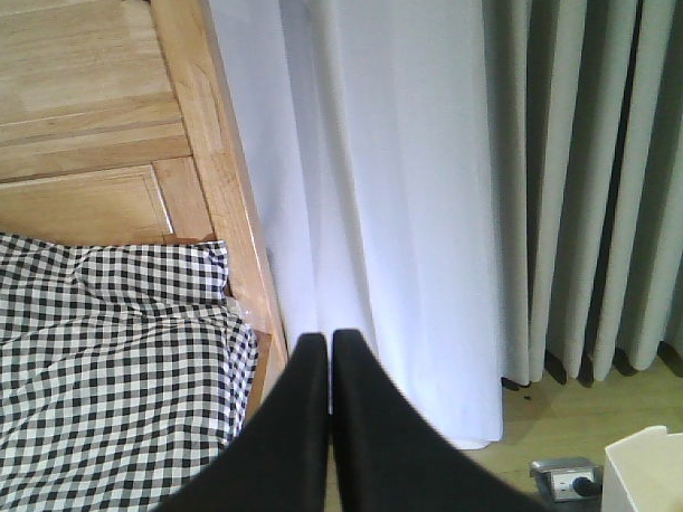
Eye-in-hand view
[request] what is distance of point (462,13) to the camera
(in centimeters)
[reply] Depth: 82.0 cm.
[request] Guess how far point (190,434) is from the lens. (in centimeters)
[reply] Close to 66.6 cm.
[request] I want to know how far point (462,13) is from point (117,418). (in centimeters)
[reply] Close to 73.2 cm.
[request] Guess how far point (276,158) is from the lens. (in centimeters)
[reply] The depth is 95.5 cm.
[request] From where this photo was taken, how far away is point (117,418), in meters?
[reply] Roughly 0.694 m from the viewpoint.
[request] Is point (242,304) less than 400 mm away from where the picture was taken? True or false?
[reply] false
